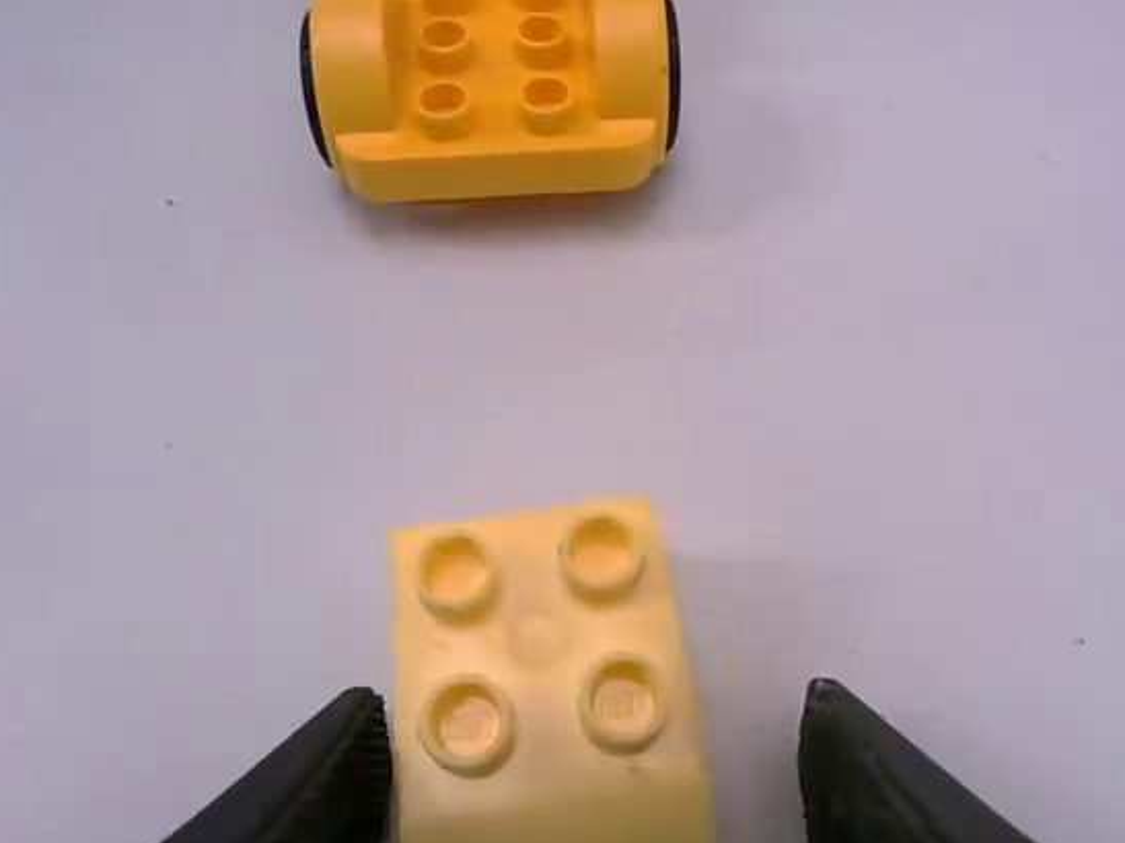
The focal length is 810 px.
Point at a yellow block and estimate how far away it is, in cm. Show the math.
Location: (554, 792)
Opposite edges: (396, 727), (695, 705)
Apparent size = sqrt((695 - 396)^2 + (727 - 705)^2) = 300 px
Real size ≈ 3.2 cm
Depth = focal length * real size / apparent size = 810 * 3.2 / 300 = 8.6 cm
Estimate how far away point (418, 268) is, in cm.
14.1
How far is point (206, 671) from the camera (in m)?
0.107
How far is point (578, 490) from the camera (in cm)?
12.1
